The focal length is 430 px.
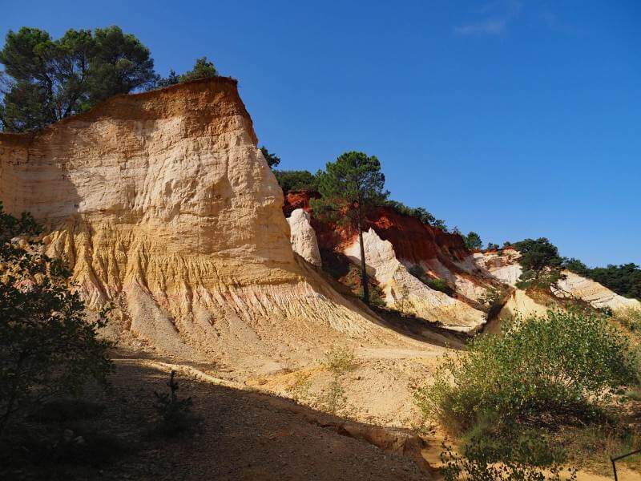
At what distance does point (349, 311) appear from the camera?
69.2 feet

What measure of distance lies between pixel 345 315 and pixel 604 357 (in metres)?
12.1

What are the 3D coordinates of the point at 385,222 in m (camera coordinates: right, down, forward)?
(7.56, -2.09, 49.59)

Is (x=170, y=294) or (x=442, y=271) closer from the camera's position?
(x=170, y=294)

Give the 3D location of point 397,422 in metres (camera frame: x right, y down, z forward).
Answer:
(1.91, 4.54, 10.67)

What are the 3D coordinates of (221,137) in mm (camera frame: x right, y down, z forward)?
(-4828, -5024, 20906)

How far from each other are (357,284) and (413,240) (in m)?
17.4

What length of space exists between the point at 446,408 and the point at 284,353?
25.1ft

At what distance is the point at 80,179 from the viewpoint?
765 inches

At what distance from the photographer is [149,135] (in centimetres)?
2061

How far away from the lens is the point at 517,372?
9.69 metres

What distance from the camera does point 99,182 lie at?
1948cm

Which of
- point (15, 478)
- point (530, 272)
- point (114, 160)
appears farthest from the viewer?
point (530, 272)

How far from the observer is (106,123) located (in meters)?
20.4

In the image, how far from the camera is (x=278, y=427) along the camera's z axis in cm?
752

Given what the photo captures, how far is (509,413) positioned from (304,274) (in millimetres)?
13395

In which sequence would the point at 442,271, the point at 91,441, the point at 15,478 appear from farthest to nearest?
the point at 442,271
the point at 91,441
the point at 15,478

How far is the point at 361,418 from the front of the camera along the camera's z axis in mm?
10750

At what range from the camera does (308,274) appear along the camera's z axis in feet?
72.3

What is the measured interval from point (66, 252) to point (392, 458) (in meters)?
15.8

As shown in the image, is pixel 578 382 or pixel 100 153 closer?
pixel 578 382

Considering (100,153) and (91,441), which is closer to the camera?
(91,441)

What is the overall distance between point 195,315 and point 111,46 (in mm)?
23112
